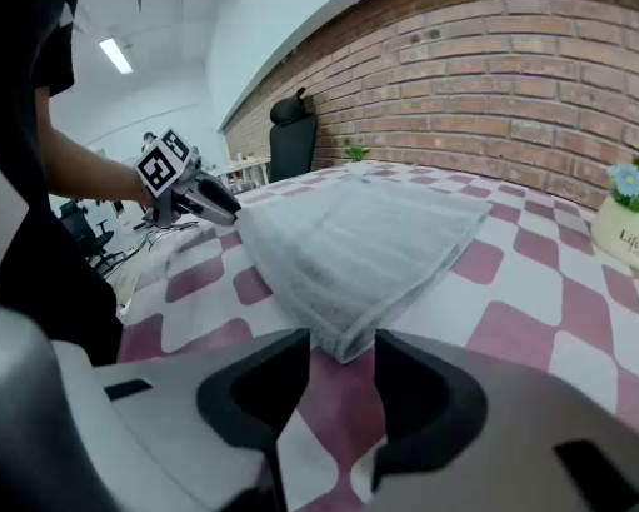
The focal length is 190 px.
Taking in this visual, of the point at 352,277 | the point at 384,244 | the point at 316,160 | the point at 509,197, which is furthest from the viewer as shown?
the point at 316,160

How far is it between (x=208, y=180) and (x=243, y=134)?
2.537 metres

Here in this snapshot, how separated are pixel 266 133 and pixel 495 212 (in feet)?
6.168

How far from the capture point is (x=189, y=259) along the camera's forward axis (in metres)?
0.274

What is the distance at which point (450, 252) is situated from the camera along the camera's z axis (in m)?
0.185

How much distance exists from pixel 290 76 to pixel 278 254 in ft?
4.310

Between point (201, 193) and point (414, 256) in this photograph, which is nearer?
point (414, 256)

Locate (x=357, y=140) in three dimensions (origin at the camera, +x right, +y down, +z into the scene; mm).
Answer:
(162, -522, 754)

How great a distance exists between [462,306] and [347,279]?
0.351ft

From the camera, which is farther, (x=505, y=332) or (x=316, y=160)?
(x=316, y=160)

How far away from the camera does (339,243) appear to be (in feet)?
0.790

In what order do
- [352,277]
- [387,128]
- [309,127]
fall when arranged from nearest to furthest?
1. [352,277]
2. [387,128]
3. [309,127]

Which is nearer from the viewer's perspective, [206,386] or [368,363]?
[206,386]

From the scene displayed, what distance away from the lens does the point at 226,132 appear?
298.4 cm

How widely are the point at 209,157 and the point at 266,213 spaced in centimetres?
425.2

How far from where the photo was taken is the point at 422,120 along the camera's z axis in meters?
0.476

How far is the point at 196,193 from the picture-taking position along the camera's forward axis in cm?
29.3

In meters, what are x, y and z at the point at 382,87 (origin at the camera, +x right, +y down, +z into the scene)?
(0.218, -0.628, 0.521)

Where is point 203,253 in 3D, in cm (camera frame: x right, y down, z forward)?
(-18.6, -0.2, 28.3)

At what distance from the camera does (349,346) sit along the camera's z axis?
126 millimetres

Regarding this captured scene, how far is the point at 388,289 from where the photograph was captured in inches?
6.41

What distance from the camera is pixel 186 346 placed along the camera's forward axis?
14.6 cm

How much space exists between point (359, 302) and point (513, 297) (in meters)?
0.142
